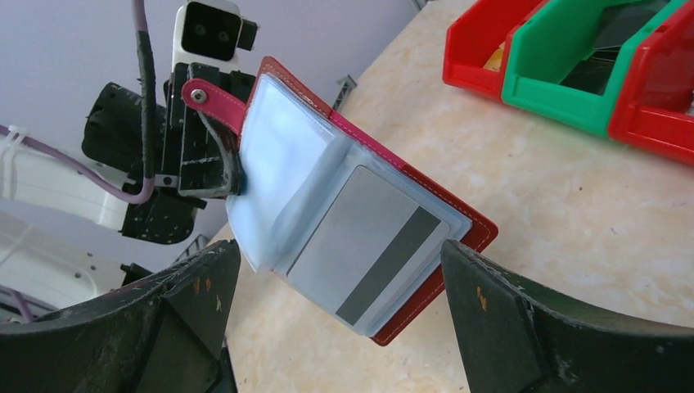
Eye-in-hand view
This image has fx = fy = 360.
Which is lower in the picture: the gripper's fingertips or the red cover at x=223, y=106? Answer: the gripper's fingertips
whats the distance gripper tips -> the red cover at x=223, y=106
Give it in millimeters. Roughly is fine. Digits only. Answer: 138
